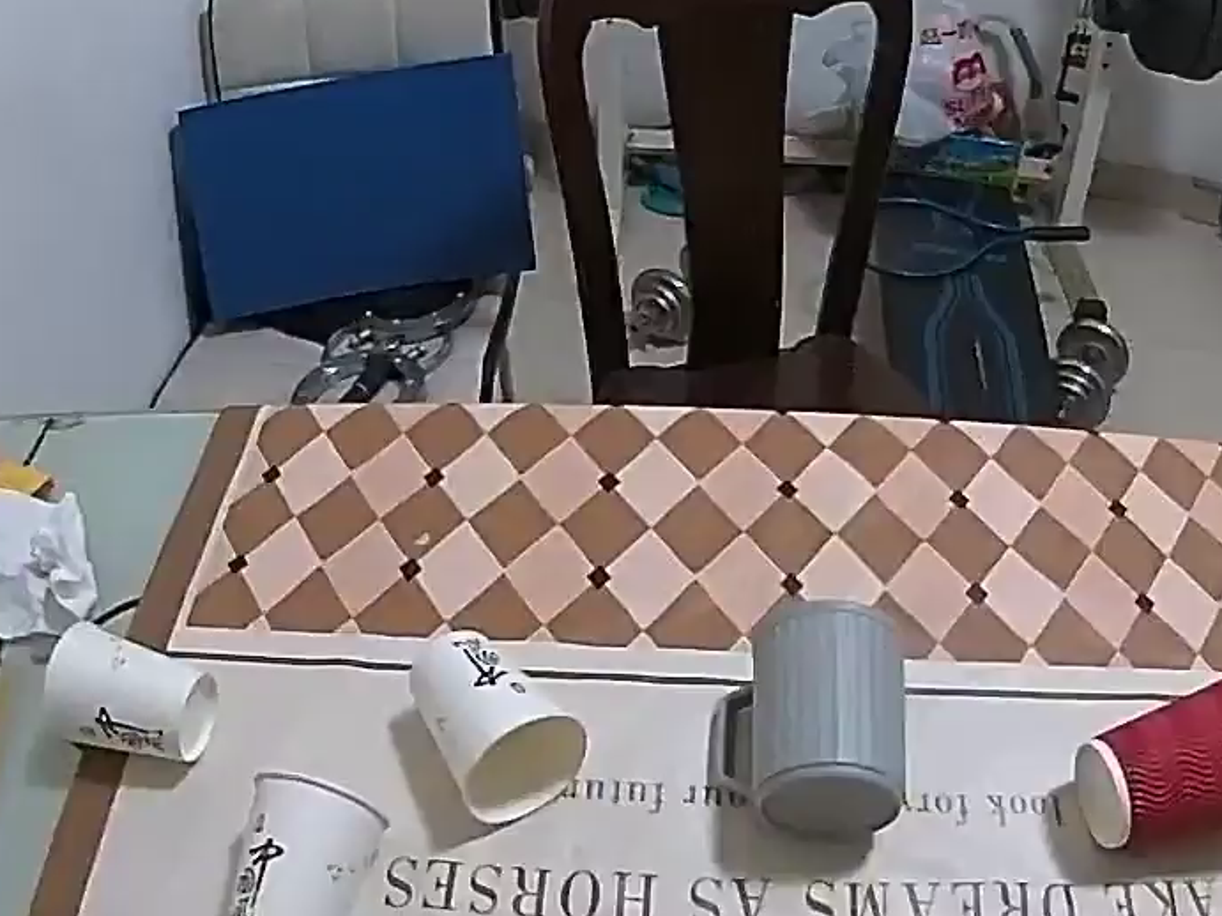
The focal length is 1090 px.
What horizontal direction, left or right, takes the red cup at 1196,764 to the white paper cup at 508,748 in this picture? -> left
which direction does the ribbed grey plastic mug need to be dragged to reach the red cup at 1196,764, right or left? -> right
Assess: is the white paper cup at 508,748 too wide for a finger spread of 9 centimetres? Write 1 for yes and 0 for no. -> 0
